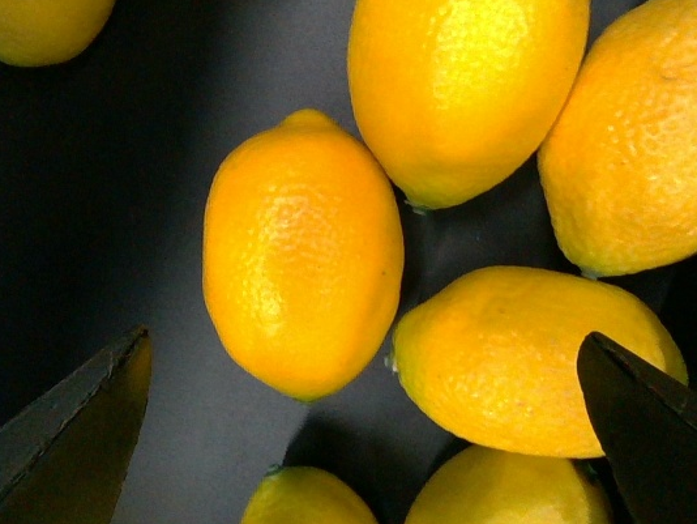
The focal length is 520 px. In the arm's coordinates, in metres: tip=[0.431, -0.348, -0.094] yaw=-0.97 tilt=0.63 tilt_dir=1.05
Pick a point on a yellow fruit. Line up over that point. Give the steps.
Yellow fruit: pixel (470, 25)
Going straight down, the gripper lands at: (406, 314)
Error right in the image ≈ 0.020 m
Error up in the image ≈ 0.070 m
Image right, in the arm's axes = (cos(yaw), sin(yaw)) = (cos(-0.97), sin(-0.97)) = (0.565, -0.825)
Image up, in the arm's axes = (-sin(yaw), cos(yaw)) = (0.825, 0.565)
Move = error right · image right + error up · image up = 0.020 · (0.565, -0.825) + 0.070 · (0.825, 0.565) = (0.069, 0.023) m
New position = tip + move = (0.431, -0.348) + (0.069, 0.023) = (0.500, -0.325) m
Length of the move = √(0.069² + 0.023²) = 0.073 m
Lined up before the move (within 0.02 m)? 0.073 ≥ 0.02, so no
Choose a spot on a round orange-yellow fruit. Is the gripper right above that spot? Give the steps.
Round orange-yellow fruit: pixel (302, 247)
Going straight down, the gripper lands at: (406, 314)
Error right in the image ≈ -0.022 m
Error up in the image ≈ 0.020 m
Image right, in the arm's axes = (cos(yaw), sin(yaw)) = (cos(-0.97), sin(-0.97)) = (0.565, -0.825)
Image up, in the arm's axes = (-sin(yaw), cos(yaw)) = (0.825, 0.565)
Move = error right · image right + error up · image up = -0.022 · (0.565, -0.825) + 0.020 · (0.825, 0.565) = (0.004, 0.029) m
New position = tip + move = (0.431, -0.348) + (0.004, 0.029) = (0.435, -0.319) m
Length of the move = √(0.004² + 0.029²) = 0.029 m
Lined up (within 0.02 m)? 0.029 ≥ 0.02, so no
